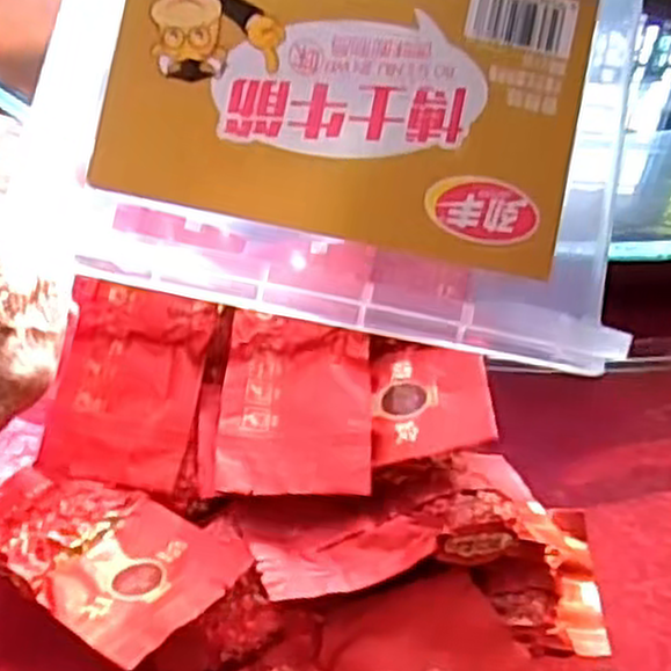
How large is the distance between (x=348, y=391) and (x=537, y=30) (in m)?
0.15

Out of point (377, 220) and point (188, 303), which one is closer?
point (377, 220)

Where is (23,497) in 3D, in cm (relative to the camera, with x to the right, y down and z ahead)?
(-12.4, 6.4, 36.1)

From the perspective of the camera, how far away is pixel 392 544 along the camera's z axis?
32.3cm

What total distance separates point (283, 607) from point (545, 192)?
160mm

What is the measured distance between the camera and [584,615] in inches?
13.00

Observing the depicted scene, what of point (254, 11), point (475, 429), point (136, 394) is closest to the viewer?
point (254, 11)

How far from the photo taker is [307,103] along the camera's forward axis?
261mm

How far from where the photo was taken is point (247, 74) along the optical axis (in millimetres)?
256

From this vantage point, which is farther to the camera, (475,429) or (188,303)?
(188,303)

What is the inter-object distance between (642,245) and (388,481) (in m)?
0.17

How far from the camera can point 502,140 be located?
269 millimetres

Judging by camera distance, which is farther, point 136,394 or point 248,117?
point 136,394

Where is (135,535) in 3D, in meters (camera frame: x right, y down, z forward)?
(-0.074, 0.074, 0.337)

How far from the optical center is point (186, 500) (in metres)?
0.35

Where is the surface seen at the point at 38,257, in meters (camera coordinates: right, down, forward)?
(-0.097, -0.025, 0.295)

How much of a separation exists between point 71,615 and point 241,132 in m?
0.17

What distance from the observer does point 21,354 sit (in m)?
0.28

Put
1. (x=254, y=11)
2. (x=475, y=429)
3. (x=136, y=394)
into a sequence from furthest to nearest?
(x=136, y=394) → (x=475, y=429) → (x=254, y=11)

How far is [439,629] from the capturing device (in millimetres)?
321

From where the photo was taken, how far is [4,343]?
28.1 centimetres

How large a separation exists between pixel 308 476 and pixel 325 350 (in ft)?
0.17

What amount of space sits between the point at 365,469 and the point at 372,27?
0.15m
